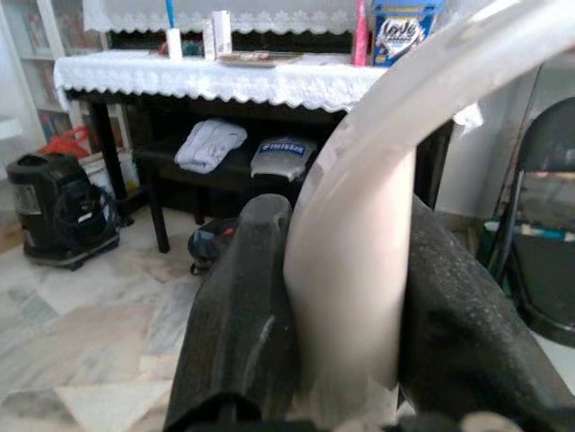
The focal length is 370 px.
**Question:** What's the camera's distance to the spot at pixel (262, 49)?
a: 24 inches
b: 51 inches
**Answer:** b

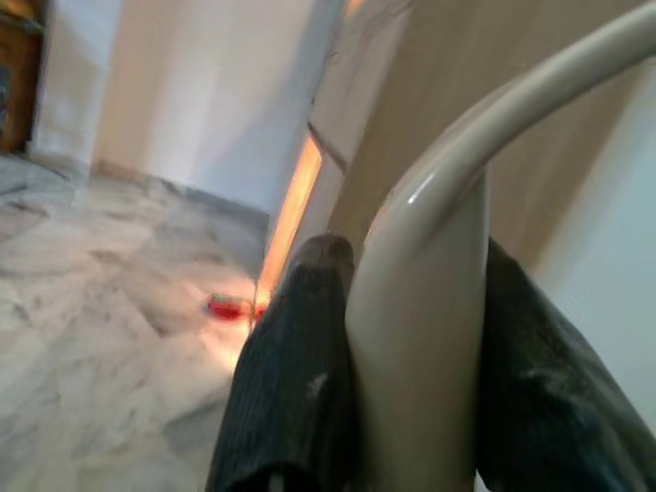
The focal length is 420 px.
**Question:** What's the camera's distance to the spot at pixel (548, 215)?
a: 21 inches
b: 52 inches
c: 13 inches
d: 33 inches
**Answer:** d

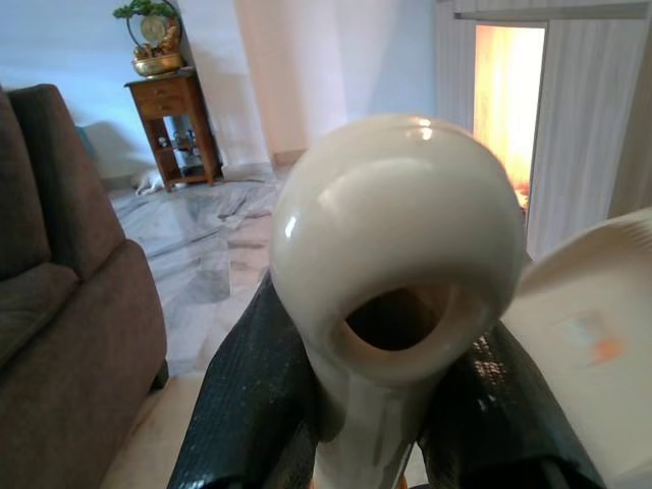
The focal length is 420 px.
**Question:** What's the camera's distance to the spot at pixel (16, 280)?
a: 30 inches
b: 19 inches
**Answer:** a

